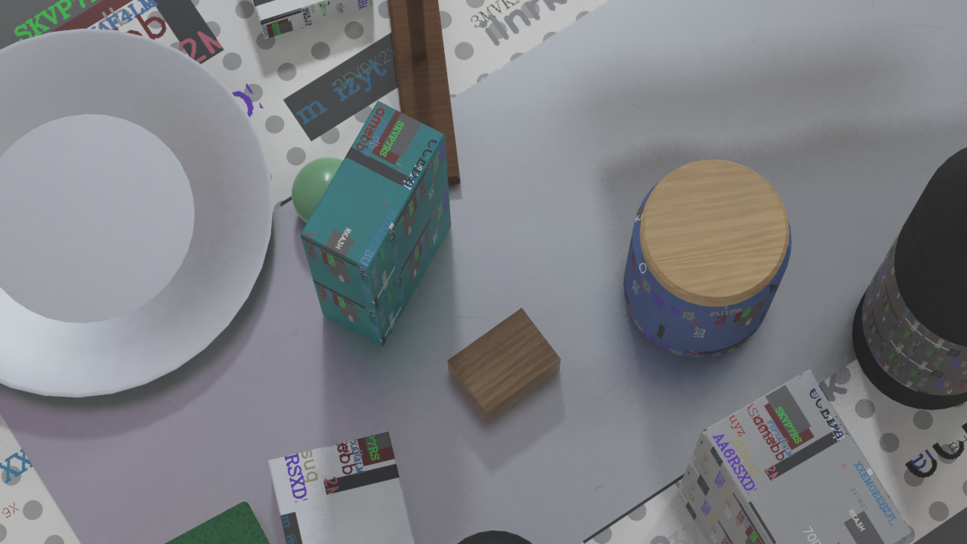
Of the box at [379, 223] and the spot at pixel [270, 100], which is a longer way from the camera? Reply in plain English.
The spot at pixel [270, 100] sits farther back.
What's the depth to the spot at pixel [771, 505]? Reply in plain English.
1.21 m from the camera.
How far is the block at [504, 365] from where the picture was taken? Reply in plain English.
Close to 1.38 m.
